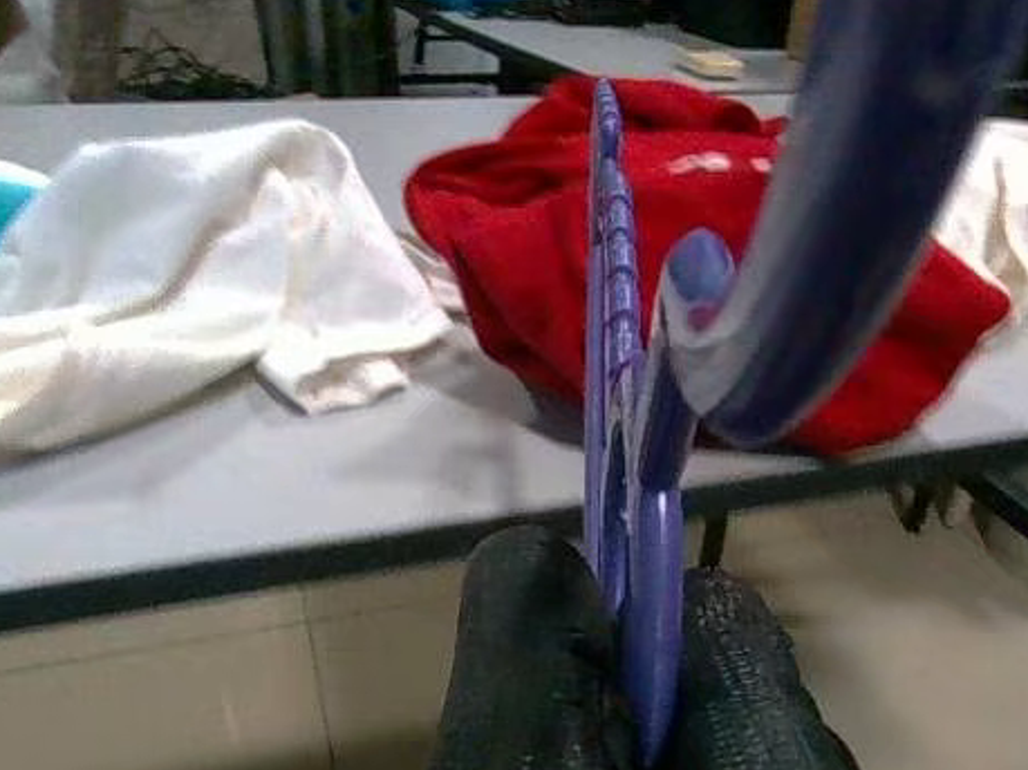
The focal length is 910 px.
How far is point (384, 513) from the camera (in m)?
0.291
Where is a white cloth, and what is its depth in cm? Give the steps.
Position in the image: (173, 263)
Endpoints: (126, 143), (140, 418)
Apparent span = √((140 − 126)² + (418 − 143)²) = 275 px
True span ≈ 10.1 cm
Distance = focal length × true span / apparent span = 910 × 10.1 / 275 = 33.4 cm
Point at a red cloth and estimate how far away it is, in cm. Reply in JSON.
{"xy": [507, 269], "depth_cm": 31.0}
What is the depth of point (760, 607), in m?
0.080
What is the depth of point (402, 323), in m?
0.378
